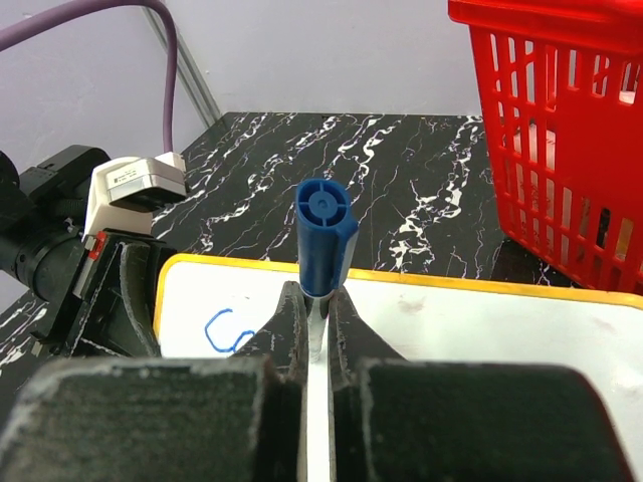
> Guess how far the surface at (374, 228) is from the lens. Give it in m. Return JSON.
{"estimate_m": 0.467}
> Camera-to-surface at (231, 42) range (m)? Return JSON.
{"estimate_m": 0.689}
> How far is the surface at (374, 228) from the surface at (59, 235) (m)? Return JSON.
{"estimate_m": 0.311}
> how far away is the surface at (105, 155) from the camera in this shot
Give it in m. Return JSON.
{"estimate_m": 0.344}
